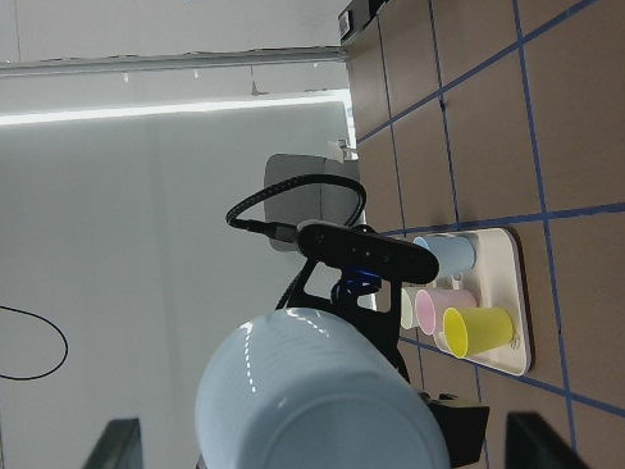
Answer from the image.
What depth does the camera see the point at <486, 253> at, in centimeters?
~97.1 centimeters
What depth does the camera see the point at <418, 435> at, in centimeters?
~19.2 centimeters
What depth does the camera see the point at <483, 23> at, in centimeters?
~90.8 centimeters
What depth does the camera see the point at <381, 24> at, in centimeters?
~127.9 centimeters
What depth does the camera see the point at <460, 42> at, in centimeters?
~97.6 centimeters
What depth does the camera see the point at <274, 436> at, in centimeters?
~18.3 centimeters
